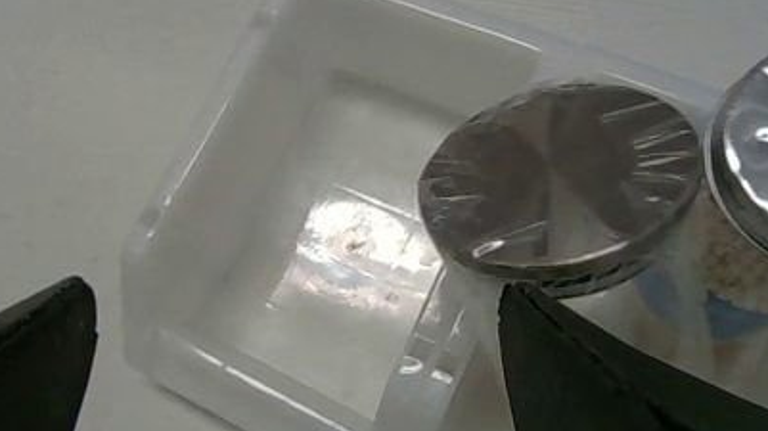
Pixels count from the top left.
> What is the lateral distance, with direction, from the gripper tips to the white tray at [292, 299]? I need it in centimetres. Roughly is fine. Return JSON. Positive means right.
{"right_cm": -1}
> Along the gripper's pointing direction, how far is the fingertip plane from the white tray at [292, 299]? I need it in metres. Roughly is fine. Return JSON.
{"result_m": 0.10}
